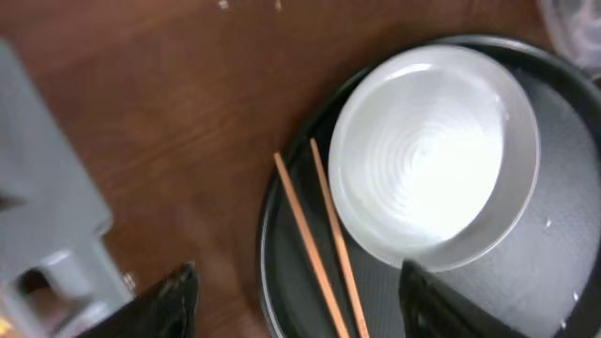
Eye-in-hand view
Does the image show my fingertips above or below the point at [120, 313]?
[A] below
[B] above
[B] above
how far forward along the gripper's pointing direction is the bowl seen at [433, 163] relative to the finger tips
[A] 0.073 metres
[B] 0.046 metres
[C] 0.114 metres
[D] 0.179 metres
[D] 0.179 metres
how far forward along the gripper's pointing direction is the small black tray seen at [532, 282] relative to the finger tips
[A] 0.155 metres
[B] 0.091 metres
[A] 0.155 metres
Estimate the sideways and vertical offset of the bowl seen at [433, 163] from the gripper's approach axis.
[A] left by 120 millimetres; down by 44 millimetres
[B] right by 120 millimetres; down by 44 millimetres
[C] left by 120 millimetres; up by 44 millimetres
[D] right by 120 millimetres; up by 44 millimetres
[B] right by 120 millimetres; down by 44 millimetres
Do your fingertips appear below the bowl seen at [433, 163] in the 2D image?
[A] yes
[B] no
[A] yes
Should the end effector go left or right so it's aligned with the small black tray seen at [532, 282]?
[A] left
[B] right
[B] right
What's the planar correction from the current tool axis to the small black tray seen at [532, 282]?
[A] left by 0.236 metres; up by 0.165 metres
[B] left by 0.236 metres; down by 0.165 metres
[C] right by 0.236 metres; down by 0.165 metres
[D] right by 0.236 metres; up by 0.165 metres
[C] right by 0.236 metres; down by 0.165 metres
